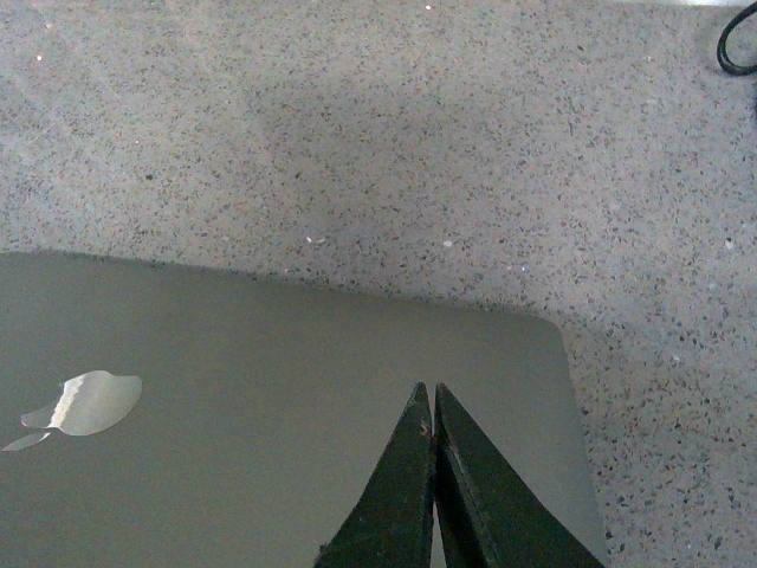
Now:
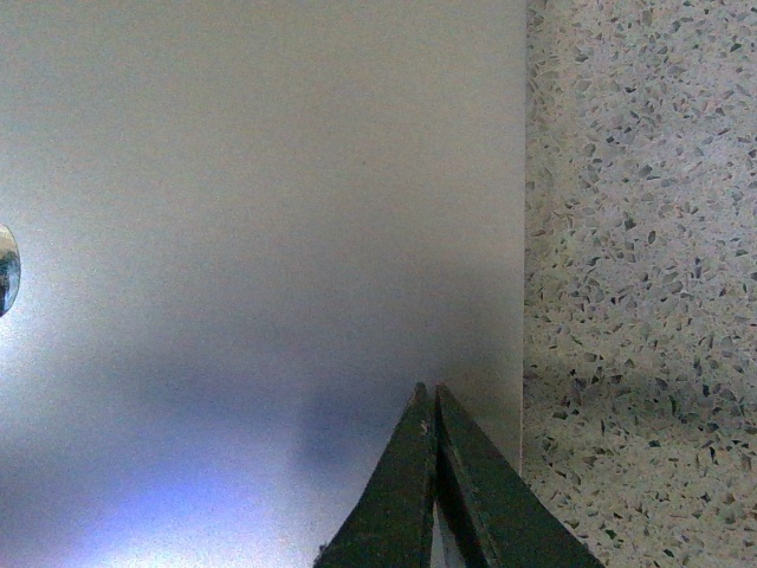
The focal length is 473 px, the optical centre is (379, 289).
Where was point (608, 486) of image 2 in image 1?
out of view
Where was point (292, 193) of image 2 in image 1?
hidden
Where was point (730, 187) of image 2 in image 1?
[671, 524]
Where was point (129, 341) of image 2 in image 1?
out of view
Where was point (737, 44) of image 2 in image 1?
[677, 426]
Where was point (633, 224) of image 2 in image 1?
[610, 537]
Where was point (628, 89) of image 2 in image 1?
[612, 442]
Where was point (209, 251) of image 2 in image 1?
hidden
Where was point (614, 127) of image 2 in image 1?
[602, 466]
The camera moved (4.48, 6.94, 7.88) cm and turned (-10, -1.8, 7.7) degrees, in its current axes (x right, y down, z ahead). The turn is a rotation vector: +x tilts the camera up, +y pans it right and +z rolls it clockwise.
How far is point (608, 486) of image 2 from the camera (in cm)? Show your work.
Same point in image 1: out of view, so can't triangulate
Depth by eye ≈ 11.2 cm
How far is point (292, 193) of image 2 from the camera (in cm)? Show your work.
Same point in image 1: hidden, so can't triangulate
Depth by eye ≈ 11.2 cm
